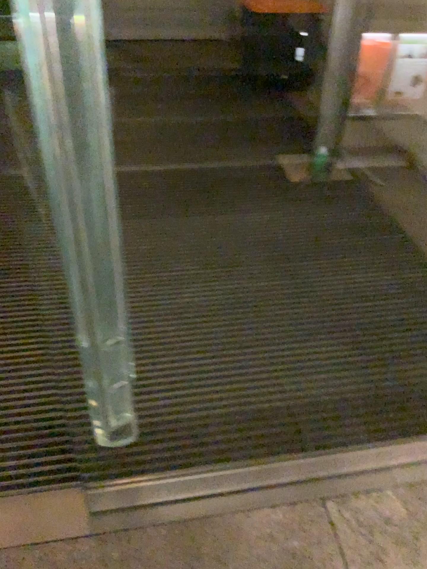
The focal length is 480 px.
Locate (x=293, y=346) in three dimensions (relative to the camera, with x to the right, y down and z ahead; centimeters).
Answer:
(31, 26, 183)

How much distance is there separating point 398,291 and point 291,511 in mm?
1168

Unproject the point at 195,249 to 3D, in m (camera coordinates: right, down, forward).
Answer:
(-0.08, -0.14, 2.32)

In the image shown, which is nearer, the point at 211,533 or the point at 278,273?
the point at 211,533

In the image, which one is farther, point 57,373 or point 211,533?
point 57,373

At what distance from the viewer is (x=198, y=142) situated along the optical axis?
3369mm

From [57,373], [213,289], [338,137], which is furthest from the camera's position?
[338,137]

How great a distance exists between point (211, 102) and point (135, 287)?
255cm

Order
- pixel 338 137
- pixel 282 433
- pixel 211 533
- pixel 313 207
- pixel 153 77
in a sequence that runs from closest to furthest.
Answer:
pixel 211 533 < pixel 282 433 < pixel 313 207 < pixel 338 137 < pixel 153 77

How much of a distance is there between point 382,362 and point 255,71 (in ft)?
10.6

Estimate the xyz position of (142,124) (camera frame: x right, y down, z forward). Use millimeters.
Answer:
(-531, -1163, 3602)

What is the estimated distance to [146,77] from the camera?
464cm

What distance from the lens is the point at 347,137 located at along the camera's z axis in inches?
139

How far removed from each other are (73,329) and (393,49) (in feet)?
10.2

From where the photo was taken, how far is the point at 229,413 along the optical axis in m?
1.57

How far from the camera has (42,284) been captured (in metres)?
2.02

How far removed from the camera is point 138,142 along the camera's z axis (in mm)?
3322

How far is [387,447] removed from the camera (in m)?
1.41

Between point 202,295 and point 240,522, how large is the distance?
97 cm

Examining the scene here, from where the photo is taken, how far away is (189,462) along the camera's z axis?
56.0 inches

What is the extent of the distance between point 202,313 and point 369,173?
170 cm

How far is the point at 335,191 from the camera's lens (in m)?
2.86

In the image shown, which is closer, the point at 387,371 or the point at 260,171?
the point at 387,371
